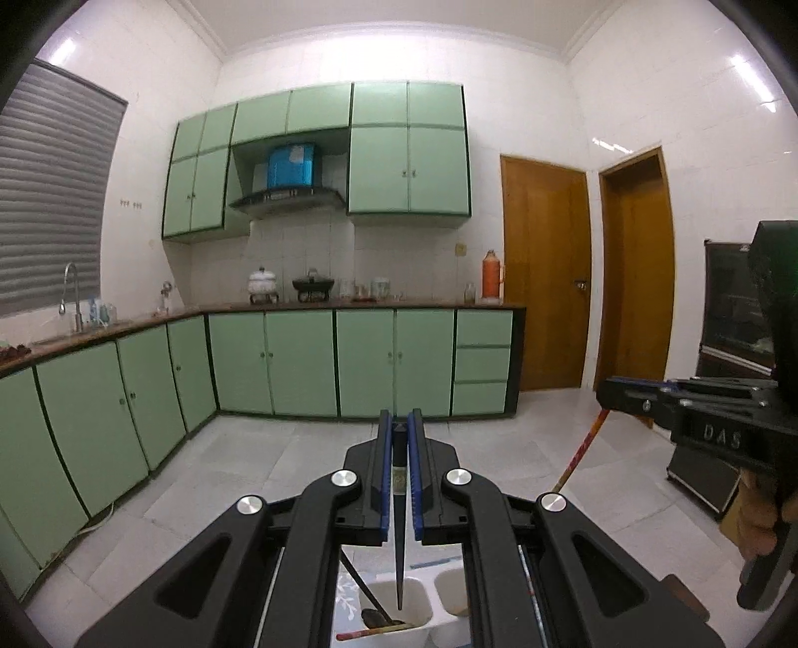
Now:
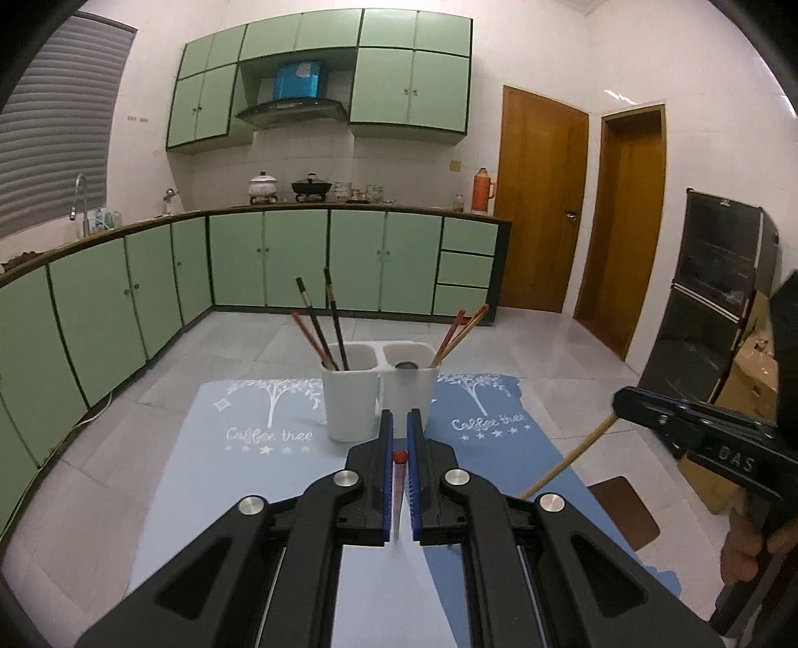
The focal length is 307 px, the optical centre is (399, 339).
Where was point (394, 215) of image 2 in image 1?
[403, 313]
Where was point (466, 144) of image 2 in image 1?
[470, 225]
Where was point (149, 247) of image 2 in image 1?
[144, 352]
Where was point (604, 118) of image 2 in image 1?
[601, 174]
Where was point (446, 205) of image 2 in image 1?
[456, 295]
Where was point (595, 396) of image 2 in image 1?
[627, 478]
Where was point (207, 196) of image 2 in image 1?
[206, 291]
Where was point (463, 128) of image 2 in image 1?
[466, 210]
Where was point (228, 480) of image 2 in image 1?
out of view
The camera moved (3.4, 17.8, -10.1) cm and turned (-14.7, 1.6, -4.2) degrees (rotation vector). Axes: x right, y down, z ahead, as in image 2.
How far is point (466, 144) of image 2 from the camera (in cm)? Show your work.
Same point in image 1: (470, 225)
Lens distortion: too large to triangulate
Depth by eye ≈ 206.4 cm
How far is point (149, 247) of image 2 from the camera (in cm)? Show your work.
Same point in image 1: (144, 352)
Lens distortion: too large to triangulate
Depth by eye ≈ 119.2 cm
